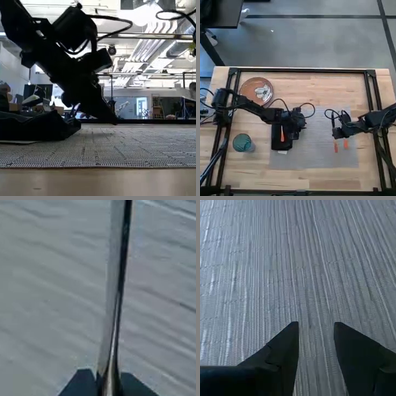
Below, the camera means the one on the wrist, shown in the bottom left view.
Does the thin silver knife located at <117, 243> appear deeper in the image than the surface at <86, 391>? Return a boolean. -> True
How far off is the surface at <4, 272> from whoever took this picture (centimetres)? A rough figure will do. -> Roughly 19 cm.
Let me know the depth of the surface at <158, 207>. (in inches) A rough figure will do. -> Roughly 6 in.
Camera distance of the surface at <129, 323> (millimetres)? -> Roughly 155 mm.
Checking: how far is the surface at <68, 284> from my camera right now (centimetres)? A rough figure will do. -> Roughly 17 cm.
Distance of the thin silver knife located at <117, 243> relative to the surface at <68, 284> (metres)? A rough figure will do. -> Roughly 0.03 m.
